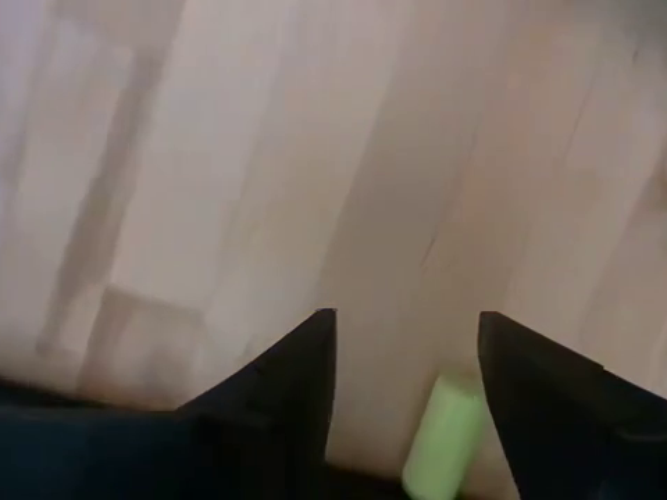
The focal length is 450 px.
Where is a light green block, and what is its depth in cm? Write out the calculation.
Position in the image: (446, 434)
Edges: (417, 428), (476, 449)
Size in the image = sqrt((476 - 417)^2 + (449 - 428)^2) = 63 px
Physical size: about 3.1 cm
Depth = focal length * physical size / size in the image = 450 * 3.1 / 63 = 22.1 cm
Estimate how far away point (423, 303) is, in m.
0.23
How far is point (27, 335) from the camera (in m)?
0.21
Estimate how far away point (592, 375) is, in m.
0.07
